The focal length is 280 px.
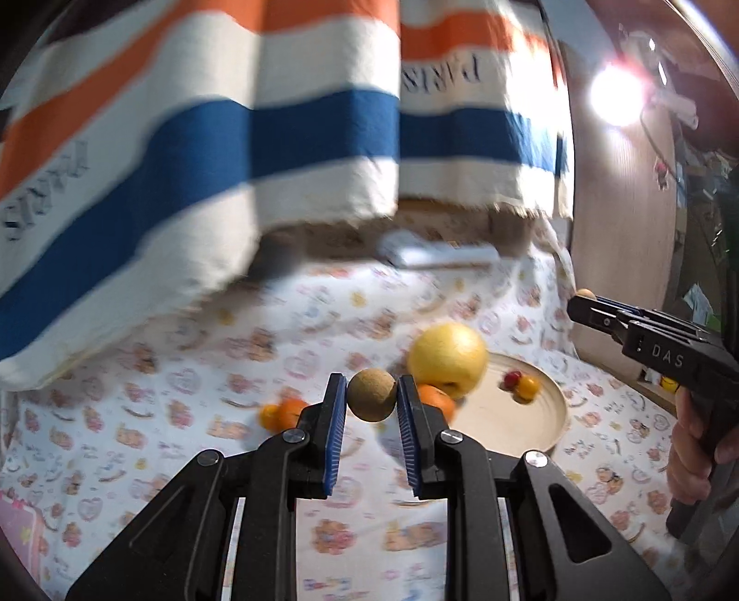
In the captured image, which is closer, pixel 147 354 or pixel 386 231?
pixel 147 354

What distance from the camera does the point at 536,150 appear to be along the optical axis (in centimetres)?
24.3

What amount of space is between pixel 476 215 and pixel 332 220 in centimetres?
34.8

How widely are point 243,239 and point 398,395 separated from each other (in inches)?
5.34

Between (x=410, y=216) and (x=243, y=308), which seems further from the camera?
(x=410, y=216)

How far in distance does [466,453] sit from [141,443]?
13.24 inches

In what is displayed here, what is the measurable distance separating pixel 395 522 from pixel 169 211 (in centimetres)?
25.9

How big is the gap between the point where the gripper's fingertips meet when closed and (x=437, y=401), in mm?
144

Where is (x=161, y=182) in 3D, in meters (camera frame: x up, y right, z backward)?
(0.070, -0.114, -0.115)

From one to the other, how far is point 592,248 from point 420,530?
476 mm

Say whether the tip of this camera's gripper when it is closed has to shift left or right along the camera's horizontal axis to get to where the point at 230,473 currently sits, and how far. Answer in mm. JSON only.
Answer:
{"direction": "left", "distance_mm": 37}

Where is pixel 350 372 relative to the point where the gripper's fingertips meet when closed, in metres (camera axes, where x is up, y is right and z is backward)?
(-0.038, -0.020, -0.187)

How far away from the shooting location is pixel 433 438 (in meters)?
0.075

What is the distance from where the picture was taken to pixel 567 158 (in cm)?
26.6

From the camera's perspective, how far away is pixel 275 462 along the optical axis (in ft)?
0.203

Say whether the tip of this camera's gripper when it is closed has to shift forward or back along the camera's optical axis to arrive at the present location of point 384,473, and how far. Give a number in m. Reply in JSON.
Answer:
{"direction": "forward", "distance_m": 0.091}

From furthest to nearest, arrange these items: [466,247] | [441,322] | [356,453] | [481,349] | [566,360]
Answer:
[566,360]
[441,322]
[466,247]
[481,349]
[356,453]

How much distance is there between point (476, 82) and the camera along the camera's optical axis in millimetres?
215

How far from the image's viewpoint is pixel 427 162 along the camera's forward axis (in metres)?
0.315

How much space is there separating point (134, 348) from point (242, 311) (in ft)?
0.427

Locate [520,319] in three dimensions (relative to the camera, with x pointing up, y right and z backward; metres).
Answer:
(-0.017, 0.233, -0.389)

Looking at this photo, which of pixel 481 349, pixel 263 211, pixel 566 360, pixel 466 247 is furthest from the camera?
pixel 566 360

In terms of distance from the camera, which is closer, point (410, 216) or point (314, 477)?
point (314, 477)

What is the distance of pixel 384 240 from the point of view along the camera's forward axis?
391 mm

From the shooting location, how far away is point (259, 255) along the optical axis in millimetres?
259

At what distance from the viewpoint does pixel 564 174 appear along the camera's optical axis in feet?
0.909

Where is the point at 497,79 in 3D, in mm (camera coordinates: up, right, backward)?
(244, 138, -205)
